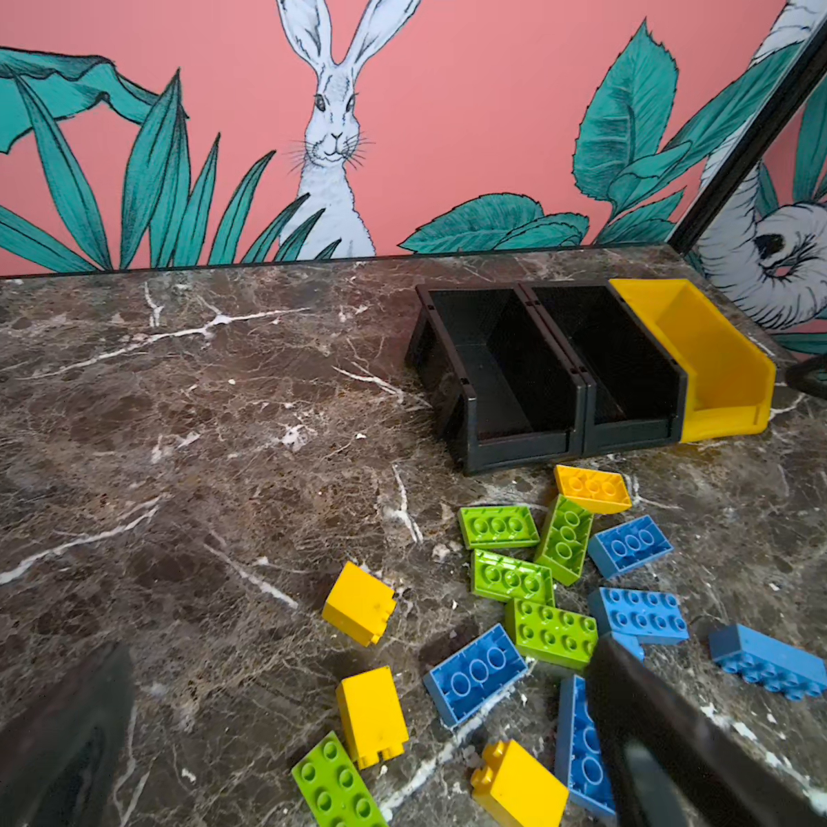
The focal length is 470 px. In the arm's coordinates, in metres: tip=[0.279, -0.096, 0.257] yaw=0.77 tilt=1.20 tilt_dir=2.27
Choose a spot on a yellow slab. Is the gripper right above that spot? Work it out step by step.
Yellow slab: pixel (369, 699)
Going straight down, the gripper lands at: (277, 784)
Error right in the image ≈ 0.050 m
Error up in the image ≈ 0.036 m
Image right, in the arm's axes = (cos(yaw), sin(yaw)) = (cos(0.77), sin(0.77)) = (0.718, 0.696)
Image up, in the arm's axes = (-sin(yaw), cos(yaw)) = (-0.696, 0.718)
Move = error right × image right + error up × image up = 0.050 × (0.718, 0.696) + 0.036 × (-0.696, 0.718) = (0.011, 0.061) m
Target = tip + move = (0.279, -0.096) + (0.011, 0.061) = (0.290, -0.035) m
Length of the move = √(0.011² + 0.061²) = 0.062 m
Lined up (within 0.02 m)? 0.062 ≥ 0.02, so no
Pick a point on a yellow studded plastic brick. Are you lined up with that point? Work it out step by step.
Yellow studded plastic brick: pixel (360, 604)
Going straight down, the gripper lands at: (277, 784)
Error right in the image ≈ 0.046 m
Error up in the image ≈ 0.089 m
Image right, in the arm's axes = (cos(yaw), sin(yaw)) = (cos(0.77), sin(0.77)) = (0.718, 0.696)
Image up, in the arm's axes = (-sin(yaw), cos(yaw)) = (-0.696, 0.718)
Move = error right × image right + error up × image up = 0.046 × (0.718, 0.696) + 0.089 × (-0.696, 0.718) = (-0.029, 0.096) m
Target = tip + move = (0.279, -0.096) + (-0.029, 0.096) = (0.250, 0.000) m
Length of the move = √((-0.029)² + 0.096²) = 0.100 m
Lined up (within 0.02 m)? 0.100 ≥ 0.02, so no
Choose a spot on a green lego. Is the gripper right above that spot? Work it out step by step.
Green lego: pixel (553, 635)
Going straight down, the gripper lands at: (277, 784)
Error right in the image ≈ 0.191 m
Error up in the image ≈ 0.078 m
Image right, in the arm's axes = (cos(yaw), sin(yaw)) = (cos(0.77), sin(0.77)) = (0.718, 0.696)
Image up, in the arm's axes = (-sin(yaw), cos(yaw)) = (-0.696, 0.718)
Move = error right × image right + error up × image up = 0.191 × (0.718, 0.696) + 0.078 × (-0.696, 0.718) = (0.083, 0.189) m
Target = tip + move = (0.279, -0.096) + (0.083, 0.189) = (0.362, 0.093) m
Length of the move = √(0.083² + 0.189²) = 0.206 m
Lined up (within 0.02 m)? 0.206 ≥ 0.02, so no
